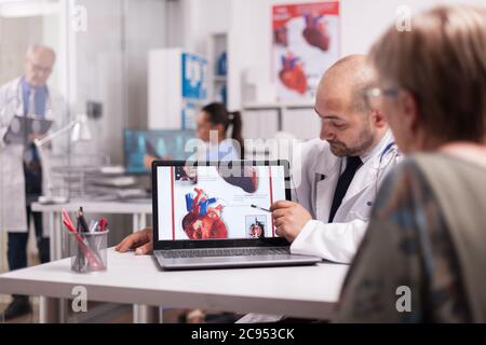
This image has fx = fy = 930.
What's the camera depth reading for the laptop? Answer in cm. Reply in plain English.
About 255 centimetres from the camera.
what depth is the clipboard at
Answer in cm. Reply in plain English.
Maybe 474 centimetres.
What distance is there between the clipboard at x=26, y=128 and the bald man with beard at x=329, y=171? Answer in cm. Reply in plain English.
I get 235 centimetres.
